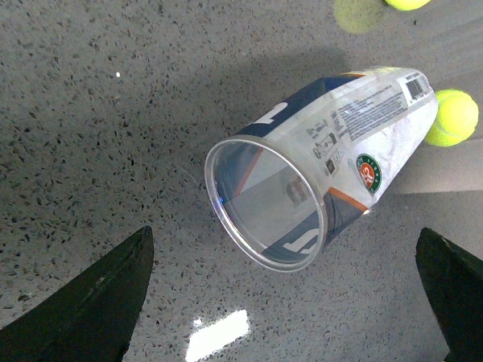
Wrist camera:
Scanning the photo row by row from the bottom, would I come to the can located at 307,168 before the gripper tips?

No.

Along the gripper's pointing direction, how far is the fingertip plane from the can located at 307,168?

About 4.9 centimeters along the axis.

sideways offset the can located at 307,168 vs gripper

Looks like 1.6 centimeters right.

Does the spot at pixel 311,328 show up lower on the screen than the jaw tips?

Yes.

